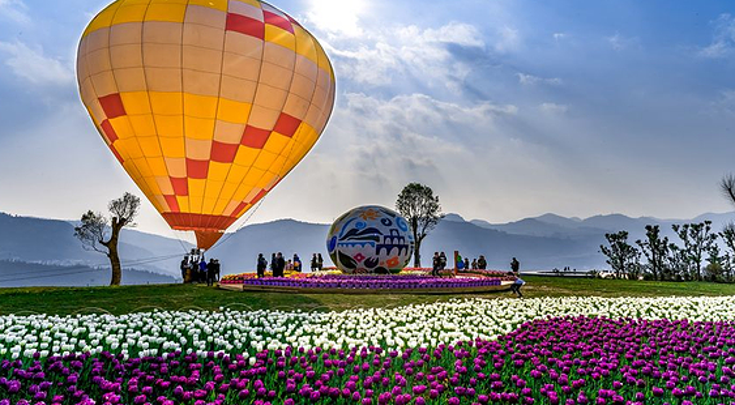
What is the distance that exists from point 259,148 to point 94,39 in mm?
7948

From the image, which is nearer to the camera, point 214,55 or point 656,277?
point 214,55

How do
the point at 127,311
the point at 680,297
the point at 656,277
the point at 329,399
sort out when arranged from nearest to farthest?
the point at 329,399
the point at 127,311
the point at 680,297
the point at 656,277

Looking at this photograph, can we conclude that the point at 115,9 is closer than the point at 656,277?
Yes

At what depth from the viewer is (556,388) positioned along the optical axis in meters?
5.87

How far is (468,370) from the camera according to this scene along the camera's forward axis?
21.9ft

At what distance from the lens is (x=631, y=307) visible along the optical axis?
1420 cm

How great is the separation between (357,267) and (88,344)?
2023cm

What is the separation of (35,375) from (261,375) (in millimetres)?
2449

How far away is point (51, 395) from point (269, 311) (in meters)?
6.83

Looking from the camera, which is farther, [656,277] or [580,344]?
[656,277]

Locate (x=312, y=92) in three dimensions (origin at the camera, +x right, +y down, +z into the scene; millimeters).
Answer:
(-2521, -5060, 22056)

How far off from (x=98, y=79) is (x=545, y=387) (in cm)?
2071

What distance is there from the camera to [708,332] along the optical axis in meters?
9.42

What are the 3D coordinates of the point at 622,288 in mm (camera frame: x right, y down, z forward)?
(13189, 4434, 25034)

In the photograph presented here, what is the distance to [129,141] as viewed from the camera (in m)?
20.3

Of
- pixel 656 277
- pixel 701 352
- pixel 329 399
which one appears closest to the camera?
pixel 329 399

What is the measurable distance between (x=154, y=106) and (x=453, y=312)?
1424 centimetres

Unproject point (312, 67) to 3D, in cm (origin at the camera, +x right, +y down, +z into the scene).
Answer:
(-250, -615, 2189)

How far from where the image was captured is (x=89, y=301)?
1540 centimetres

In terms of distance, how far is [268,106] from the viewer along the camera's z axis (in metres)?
20.5

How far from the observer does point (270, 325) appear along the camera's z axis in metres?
9.95

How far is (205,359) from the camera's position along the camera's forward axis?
708 cm
